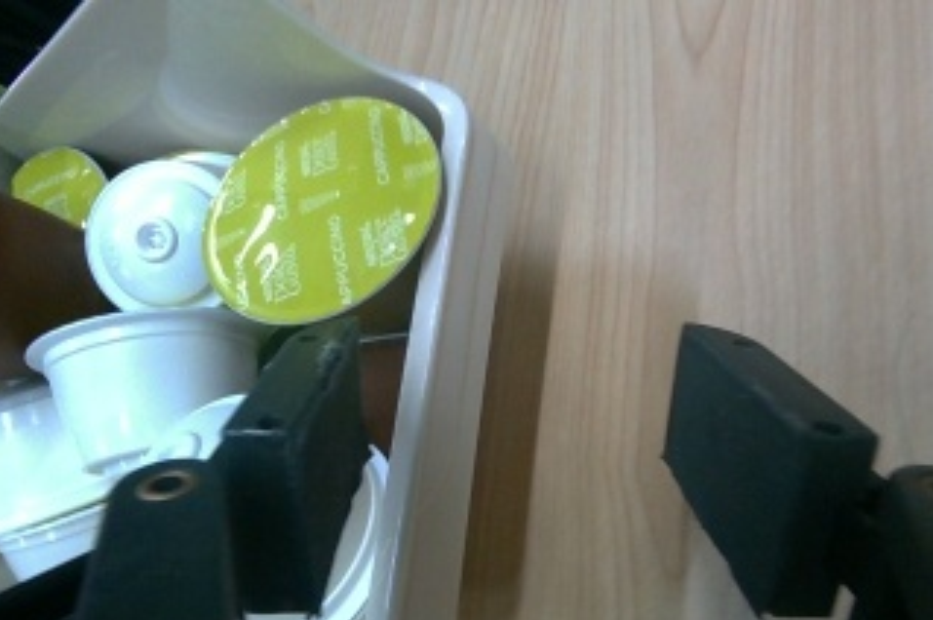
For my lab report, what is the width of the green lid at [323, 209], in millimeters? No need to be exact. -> 53 millimeters
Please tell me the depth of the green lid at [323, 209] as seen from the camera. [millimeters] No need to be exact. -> 127 millimeters
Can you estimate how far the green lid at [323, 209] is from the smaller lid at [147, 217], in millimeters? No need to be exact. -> 44 millimeters
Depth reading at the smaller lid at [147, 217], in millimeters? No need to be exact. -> 140 millimeters
